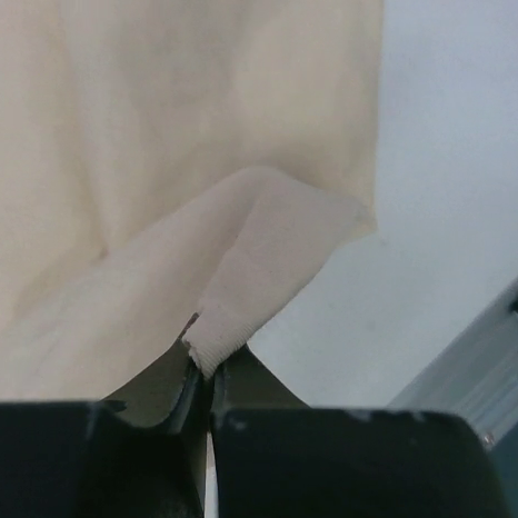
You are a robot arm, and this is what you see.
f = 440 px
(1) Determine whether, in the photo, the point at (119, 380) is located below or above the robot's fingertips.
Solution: below
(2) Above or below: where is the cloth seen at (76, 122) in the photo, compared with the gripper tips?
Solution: above
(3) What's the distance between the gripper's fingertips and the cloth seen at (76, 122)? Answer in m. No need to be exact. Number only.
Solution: 0.17
